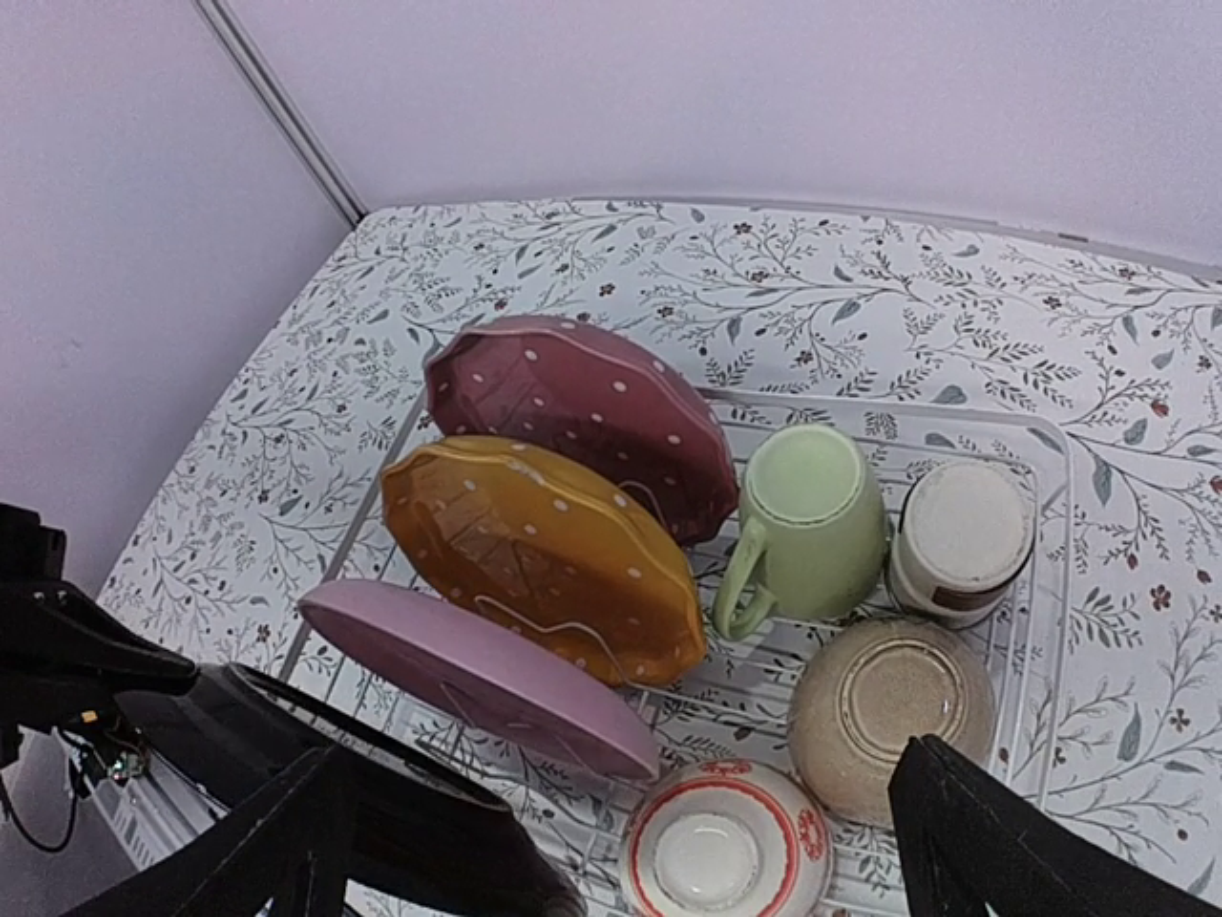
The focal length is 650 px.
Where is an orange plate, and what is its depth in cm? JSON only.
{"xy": [527, 539], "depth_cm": 31.3}
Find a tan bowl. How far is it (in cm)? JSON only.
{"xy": [888, 682], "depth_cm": 26.6}
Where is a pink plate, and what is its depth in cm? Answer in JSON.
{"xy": [455, 660], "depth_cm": 23.0}
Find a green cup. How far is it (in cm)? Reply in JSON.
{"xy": [808, 554], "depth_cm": 29.2}
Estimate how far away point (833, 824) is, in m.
0.308
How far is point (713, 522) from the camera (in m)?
0.377
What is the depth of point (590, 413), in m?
0.355
